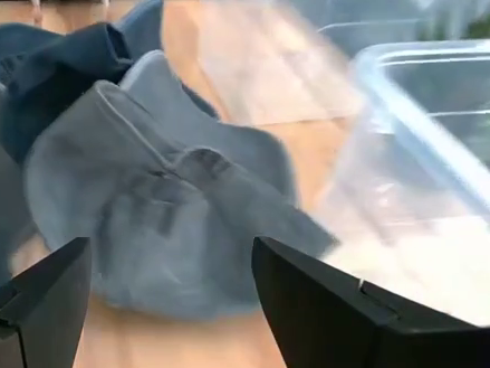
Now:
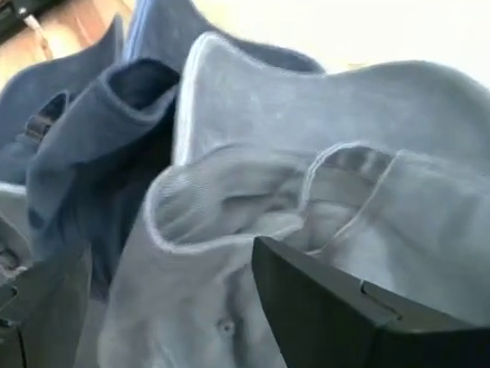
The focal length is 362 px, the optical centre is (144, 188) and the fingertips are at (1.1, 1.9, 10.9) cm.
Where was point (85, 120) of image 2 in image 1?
[84, 41]
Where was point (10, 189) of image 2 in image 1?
out of view
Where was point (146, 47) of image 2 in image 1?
[128, 32]
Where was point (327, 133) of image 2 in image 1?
[203, 145]
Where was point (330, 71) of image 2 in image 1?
[222, 120]
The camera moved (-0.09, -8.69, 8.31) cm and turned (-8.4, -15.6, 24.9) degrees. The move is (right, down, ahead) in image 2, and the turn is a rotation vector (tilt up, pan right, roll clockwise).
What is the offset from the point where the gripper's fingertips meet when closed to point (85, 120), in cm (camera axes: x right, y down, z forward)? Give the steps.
In image 1: (84, 41)
Lens distortion: small
Corrected for the turn = (84, 41) rotated by (8.4, 15.6, -24.9) degrees = (110, 2)
Shift in y = 2 - 120 = -118 px
Pixels from centre = 2 - 188 = -186 px
Depth = (focal length * move down - pixels from centre * move ahead) / shift = (362 * (-8.69) - (-186) * 8.31) / (-118) = (-3145.78 - (-1545.66)) / (-118) = -1600.12 / (-118) = 13.6 cm
Right of the camera = (x - centre x) * depth / focal length = (85 - 144) * 13.6 / 362 = -2.2 cm
Down from the camera = (y - centre y) * depth / focal length = (120 - 188) * 13.6 / 362 = -2.6 cm
From the fingertips = (right, down, depth) - fingertips = (-2.2, -2.6, 13.6) - (1.1, 1.9, 10.9) = (-3.3, -4.5, 2.7) cm
Between the fingers? no
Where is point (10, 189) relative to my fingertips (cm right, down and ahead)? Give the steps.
In image 1: out of view, so can't triangulate
Depth by eye ~ 22.6 cm
Right of the camera = (x - centre x) * depth / focal length = (10 - 144) * 22.6 / 362 = -8.4 cm
Down from the camera = (y - centre y) * depth / focal length = (189 - 188) * 22.6 / 362 = 0.1 cm
From the fingertips = (right, down, depth) - fingertips = (-8.4, 0.1, 22.6) - (1.1, 1.9, 10.9) = (-9.5, -1.8, 11.7) cm
Between the fingers? no
